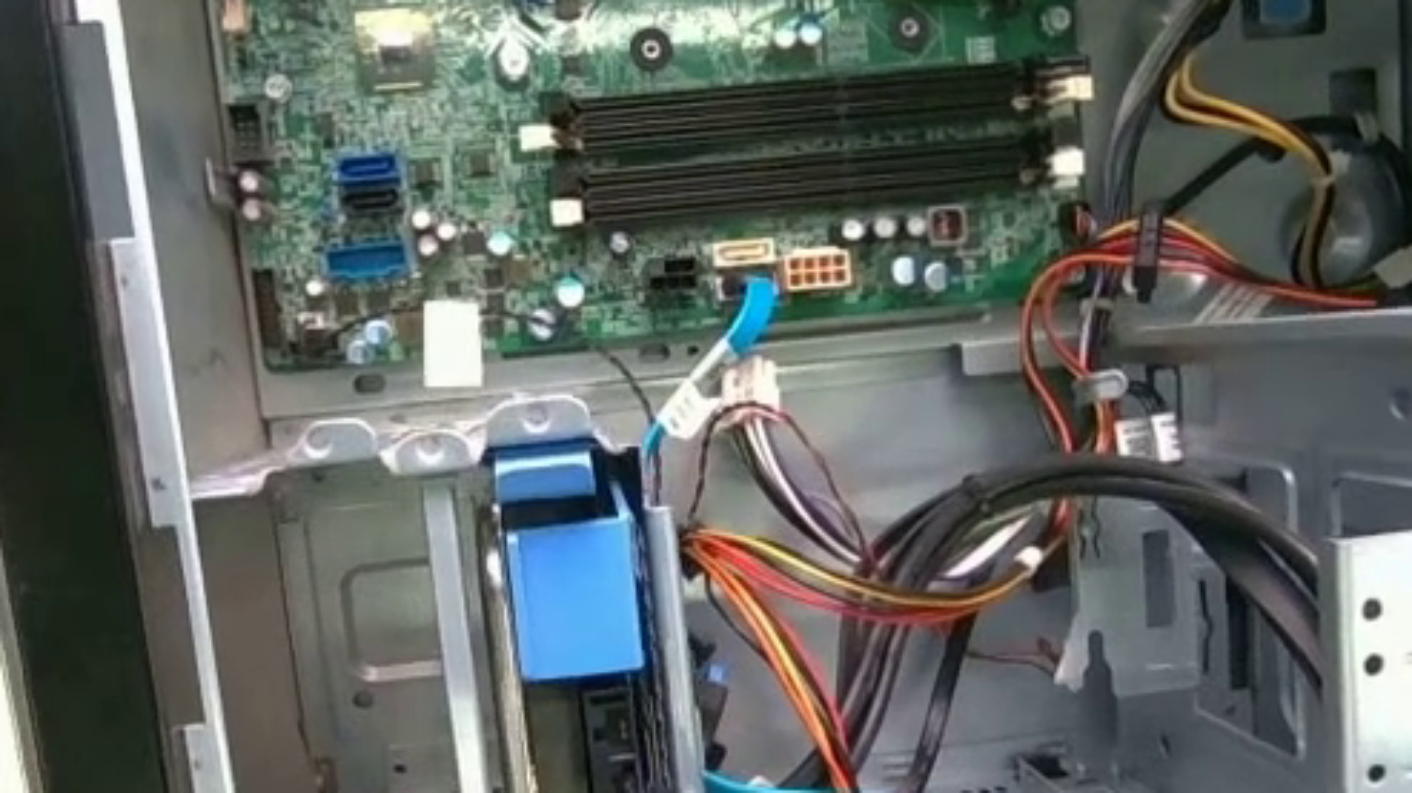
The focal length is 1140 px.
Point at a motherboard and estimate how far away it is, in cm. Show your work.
Location: (577, 67)
Opposite edges: (223, 76), (1072, 24)
Span in the image = √((1072 − 223)² + (76 − 24)²) = 851 px
Real span ≈ 25.2 cm
Distance = focal length × real span / span in the image = 1140 × 25.2 / 851 = 33.8 cm
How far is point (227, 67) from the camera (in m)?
0.33
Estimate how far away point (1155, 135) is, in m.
0.35
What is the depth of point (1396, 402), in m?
0.23
